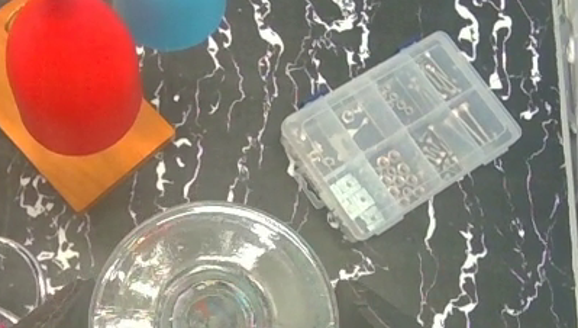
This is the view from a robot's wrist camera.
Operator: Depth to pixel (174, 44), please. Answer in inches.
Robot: Close to 17.2 inches.
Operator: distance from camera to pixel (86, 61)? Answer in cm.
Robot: It's roughly 33.7 centimetres from the lens.
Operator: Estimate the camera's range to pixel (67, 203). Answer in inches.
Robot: The depth is 22.4 inches.
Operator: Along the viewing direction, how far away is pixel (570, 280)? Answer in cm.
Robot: Maybe 63.9 centimetres.
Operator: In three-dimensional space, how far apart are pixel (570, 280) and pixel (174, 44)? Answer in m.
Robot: It's about 0.454 metres.
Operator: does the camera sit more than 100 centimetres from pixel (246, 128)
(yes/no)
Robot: no
